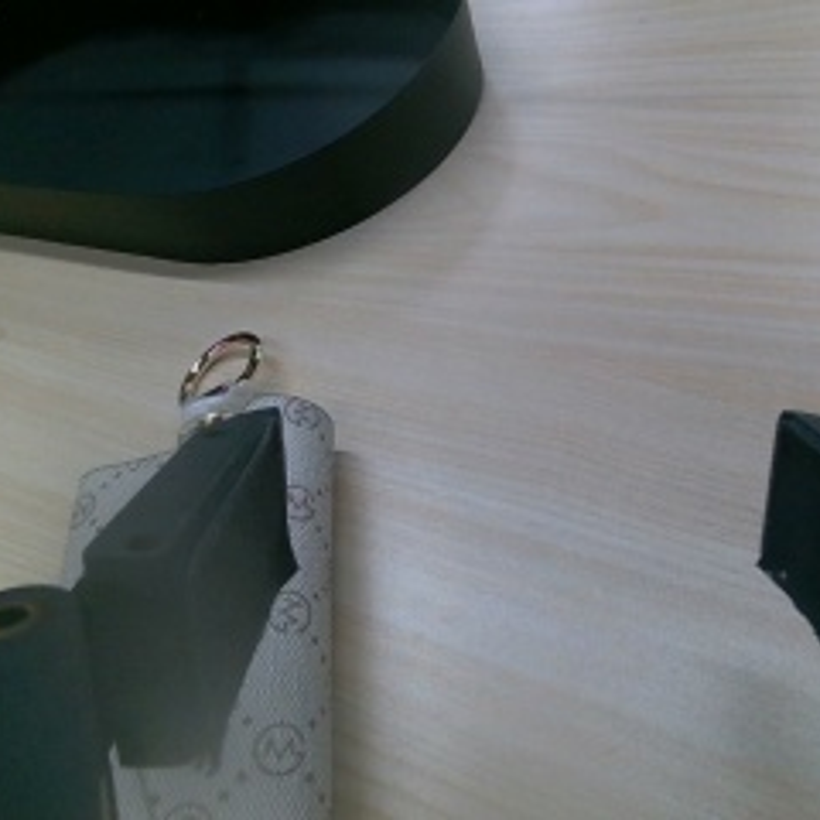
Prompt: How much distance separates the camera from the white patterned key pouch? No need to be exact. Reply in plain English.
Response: The camera is 125 mm from the white patterned key pouch.

